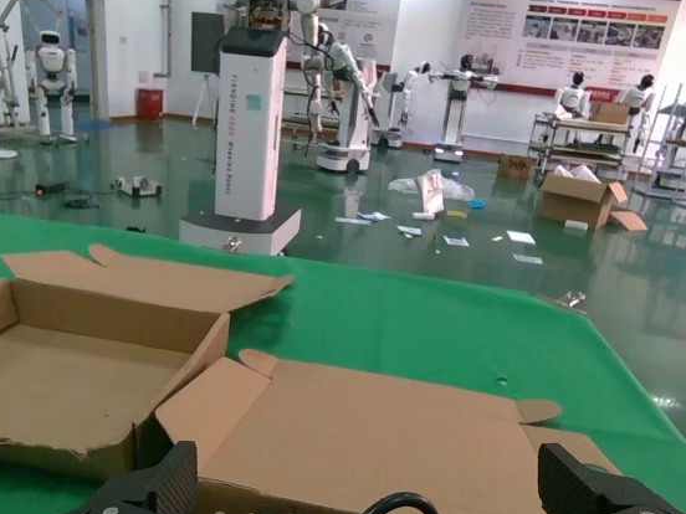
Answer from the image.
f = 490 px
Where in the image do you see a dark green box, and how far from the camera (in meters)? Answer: I can't answer that: there isn't a dark green box in the photo.
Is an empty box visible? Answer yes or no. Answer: yes
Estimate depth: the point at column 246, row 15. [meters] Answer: 2.49 m
